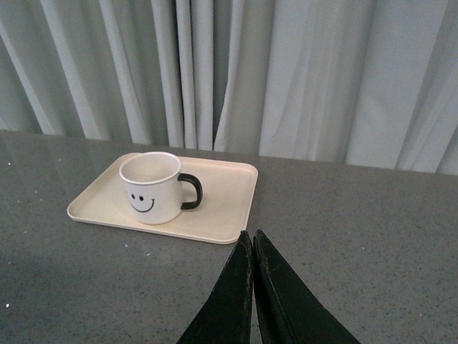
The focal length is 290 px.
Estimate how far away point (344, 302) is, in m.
0.347
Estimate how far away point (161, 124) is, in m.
0.700
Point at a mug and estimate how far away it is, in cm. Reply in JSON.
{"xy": [159, 203], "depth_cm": 43.9}
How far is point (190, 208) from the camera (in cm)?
47.9
